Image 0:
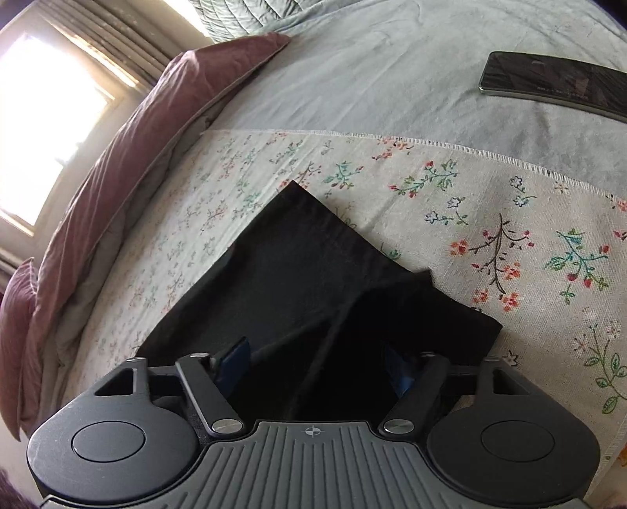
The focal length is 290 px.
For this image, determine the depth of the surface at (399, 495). 0.037 meters
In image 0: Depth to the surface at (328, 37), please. 0.492 meters
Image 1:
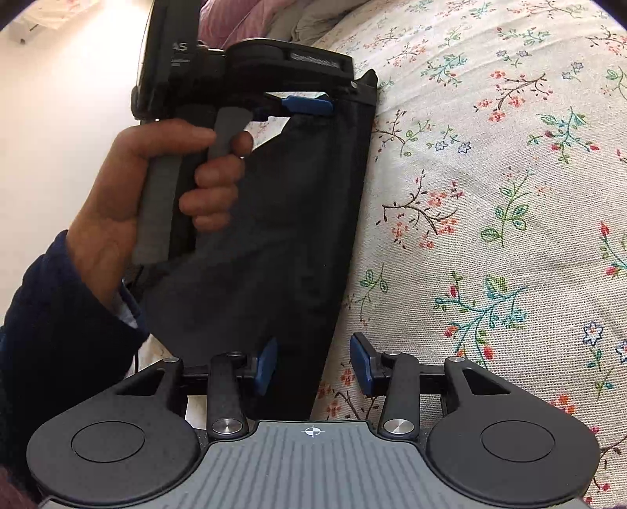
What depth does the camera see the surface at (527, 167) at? 0.118 meters
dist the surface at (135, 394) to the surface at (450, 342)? 0.130 meters
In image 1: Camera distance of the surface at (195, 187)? 0.159 meters
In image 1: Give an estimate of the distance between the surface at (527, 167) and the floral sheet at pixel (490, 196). 0.028 meters
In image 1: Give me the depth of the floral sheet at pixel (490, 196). 0.134 meters
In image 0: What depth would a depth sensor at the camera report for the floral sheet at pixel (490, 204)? 0.154 meters
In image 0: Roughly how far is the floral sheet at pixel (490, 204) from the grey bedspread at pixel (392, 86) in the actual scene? 0.200 meters
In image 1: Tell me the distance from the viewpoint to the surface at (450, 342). 0.125 meters
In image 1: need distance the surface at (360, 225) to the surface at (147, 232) 0.142 meters
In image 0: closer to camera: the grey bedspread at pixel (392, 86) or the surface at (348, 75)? The grey bedspread at pixel (392, 86)
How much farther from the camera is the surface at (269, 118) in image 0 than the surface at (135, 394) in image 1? 0.349 meters
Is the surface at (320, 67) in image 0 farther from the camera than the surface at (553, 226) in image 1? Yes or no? Yes
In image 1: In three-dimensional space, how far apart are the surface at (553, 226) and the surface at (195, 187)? 0.192 meters
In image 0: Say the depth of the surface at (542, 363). 0.102 meters
